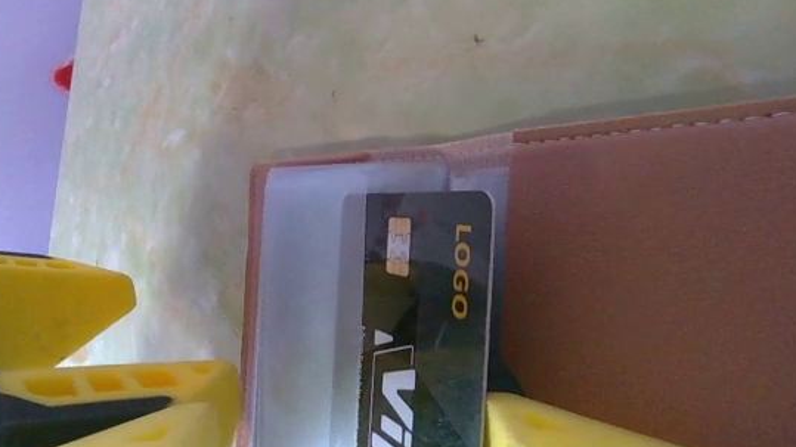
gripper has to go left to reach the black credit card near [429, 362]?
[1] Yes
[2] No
[2]
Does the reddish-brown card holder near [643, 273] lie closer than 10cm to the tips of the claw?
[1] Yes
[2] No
[1]
